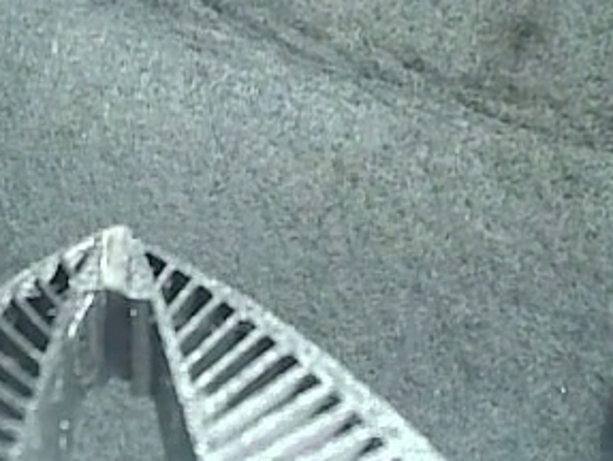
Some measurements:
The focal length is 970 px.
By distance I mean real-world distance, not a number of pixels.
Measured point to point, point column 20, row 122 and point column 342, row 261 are 0.061 meters apart.
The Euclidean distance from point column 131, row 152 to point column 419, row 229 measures 0.054 meters.
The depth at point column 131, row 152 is 0.167 meters.
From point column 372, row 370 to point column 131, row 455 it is 0.042 meters.
